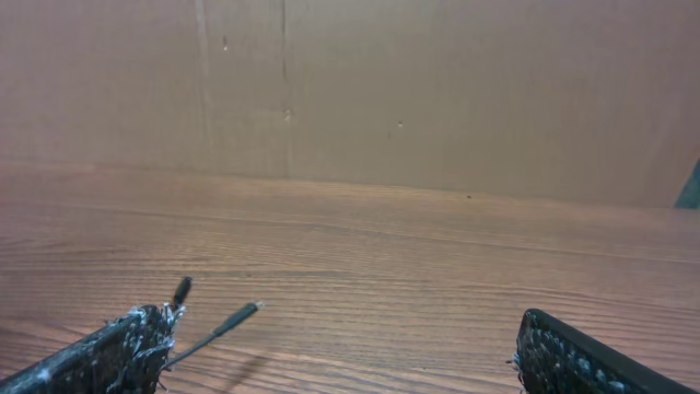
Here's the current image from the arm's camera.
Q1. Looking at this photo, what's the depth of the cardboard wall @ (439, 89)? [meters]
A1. about 0.562 meters

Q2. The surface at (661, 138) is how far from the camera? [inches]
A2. about 21.7 inches

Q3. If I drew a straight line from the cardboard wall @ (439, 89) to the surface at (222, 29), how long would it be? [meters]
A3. about 0.358 meters

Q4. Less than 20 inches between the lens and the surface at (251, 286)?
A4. yep

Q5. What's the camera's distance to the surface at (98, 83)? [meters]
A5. about 0.622 meters

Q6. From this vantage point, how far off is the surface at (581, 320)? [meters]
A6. about 0.351 meters

